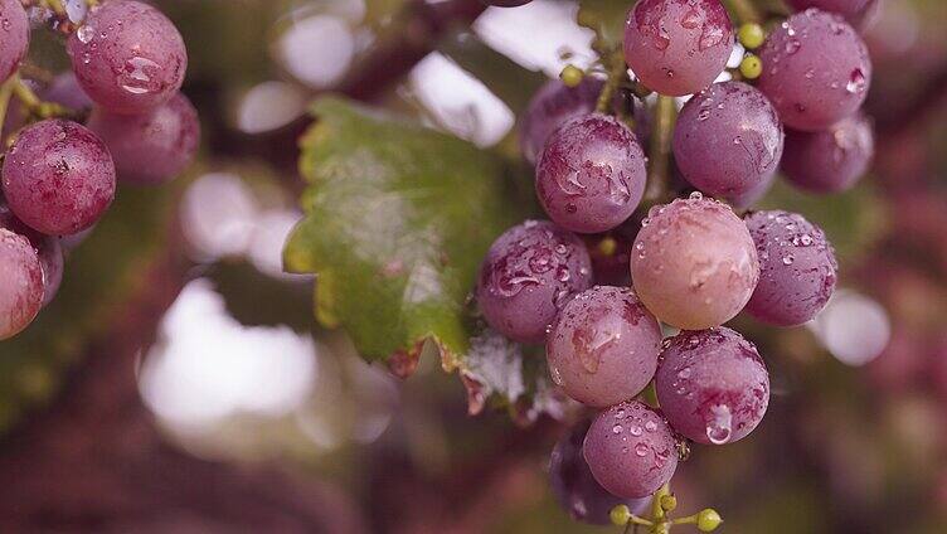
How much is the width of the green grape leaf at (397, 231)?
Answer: around 44 mm
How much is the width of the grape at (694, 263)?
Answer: around 17 mm
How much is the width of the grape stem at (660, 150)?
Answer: around 3 mm
